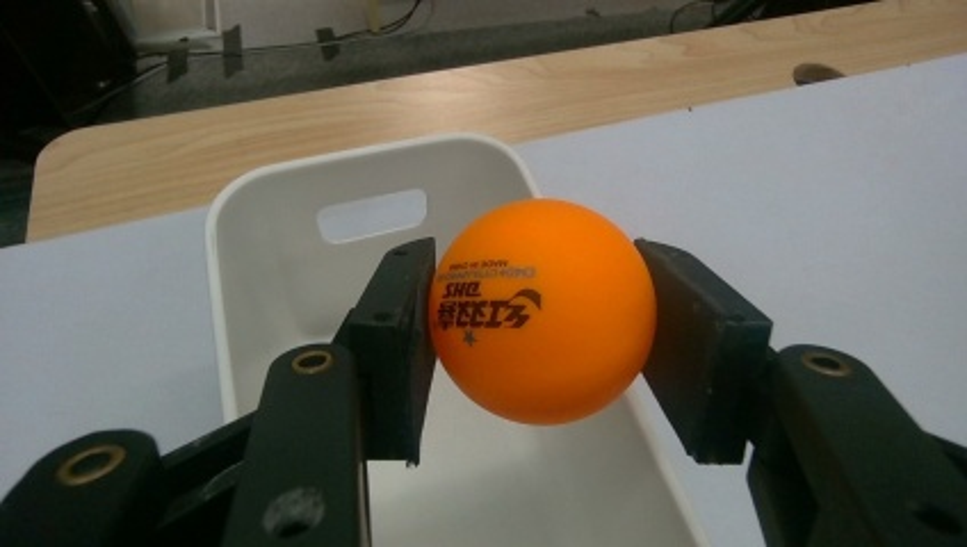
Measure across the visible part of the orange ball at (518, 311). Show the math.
Actual span ≈ 4.1 cm
Edges: (429, 311), (655, 311)
Span in the image = 655 - 429 = 226 px
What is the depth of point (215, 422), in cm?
21.4
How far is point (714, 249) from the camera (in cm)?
27.5
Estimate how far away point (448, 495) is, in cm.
20.3
